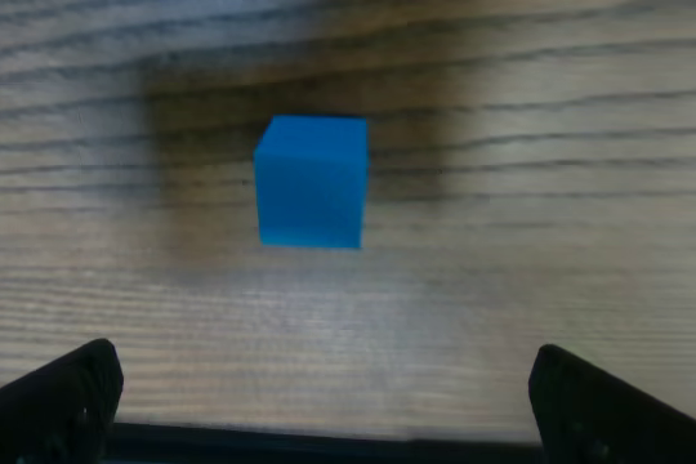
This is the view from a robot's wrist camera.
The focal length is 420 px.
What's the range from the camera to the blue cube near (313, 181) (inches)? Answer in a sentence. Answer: Seen from the camera, the blue cube near (313, 181) lies at a depth of 3.8 in.
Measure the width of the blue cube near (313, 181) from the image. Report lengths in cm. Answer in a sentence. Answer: The real width of the blue cube near (313, 181) is roughly 2.6 cm.
